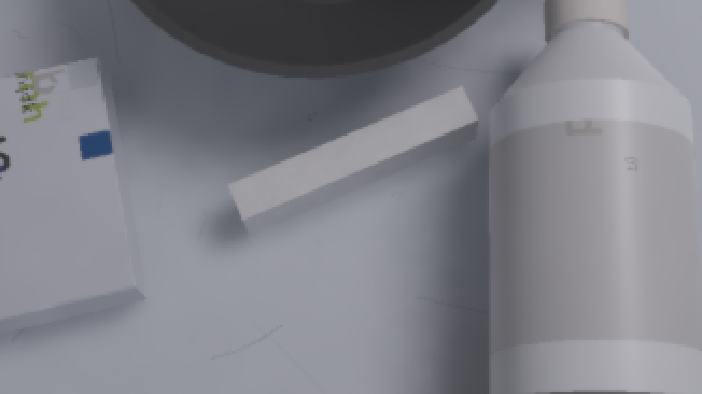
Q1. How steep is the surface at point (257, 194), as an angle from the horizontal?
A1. 0 degrees

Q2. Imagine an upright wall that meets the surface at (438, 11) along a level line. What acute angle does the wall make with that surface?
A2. 42 degrees

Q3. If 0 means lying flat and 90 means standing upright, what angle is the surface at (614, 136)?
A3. 4 degrees

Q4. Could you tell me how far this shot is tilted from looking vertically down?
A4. 17 degrees

